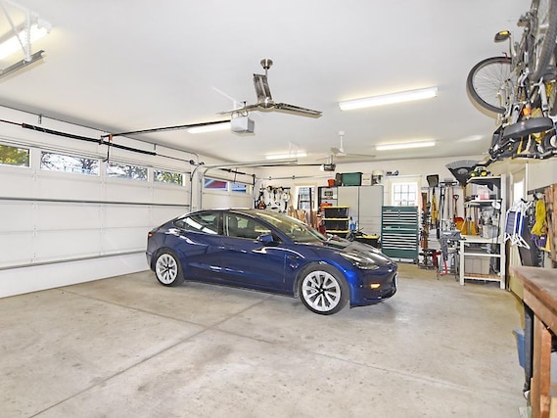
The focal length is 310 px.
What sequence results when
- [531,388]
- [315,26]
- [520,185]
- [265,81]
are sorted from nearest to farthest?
[531,388] < [315,26] < [265,81] < [520,185]

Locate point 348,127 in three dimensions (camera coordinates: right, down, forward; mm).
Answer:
(1219, -1411, 5470)

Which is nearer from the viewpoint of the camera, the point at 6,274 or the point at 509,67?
the point at 509,67

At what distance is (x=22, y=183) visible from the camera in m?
4.54

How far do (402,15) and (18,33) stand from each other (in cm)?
301

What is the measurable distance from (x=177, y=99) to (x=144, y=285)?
3092 mm

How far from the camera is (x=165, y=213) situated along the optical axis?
7.13 metres

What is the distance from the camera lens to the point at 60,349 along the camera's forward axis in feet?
8.93

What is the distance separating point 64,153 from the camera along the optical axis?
515 cm

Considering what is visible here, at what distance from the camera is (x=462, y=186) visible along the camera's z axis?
677 centimetres

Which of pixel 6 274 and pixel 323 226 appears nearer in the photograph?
pixel 6 274

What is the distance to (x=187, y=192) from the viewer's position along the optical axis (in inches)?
306

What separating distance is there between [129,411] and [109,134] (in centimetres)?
525

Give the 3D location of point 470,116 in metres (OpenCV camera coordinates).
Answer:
(2.88, -1.38, 4.79)

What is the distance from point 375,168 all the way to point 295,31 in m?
7.17

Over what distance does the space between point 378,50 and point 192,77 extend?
194cm

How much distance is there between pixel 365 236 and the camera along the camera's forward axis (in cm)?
793

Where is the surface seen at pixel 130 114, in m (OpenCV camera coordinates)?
(-2.30, -1.48, 4.79)

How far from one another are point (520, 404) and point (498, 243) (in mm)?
4328

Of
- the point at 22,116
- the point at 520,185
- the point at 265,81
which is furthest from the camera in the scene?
the point at 520,185

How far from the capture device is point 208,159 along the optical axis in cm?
851

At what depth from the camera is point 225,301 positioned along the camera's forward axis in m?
4.26

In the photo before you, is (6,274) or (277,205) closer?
(6,274)
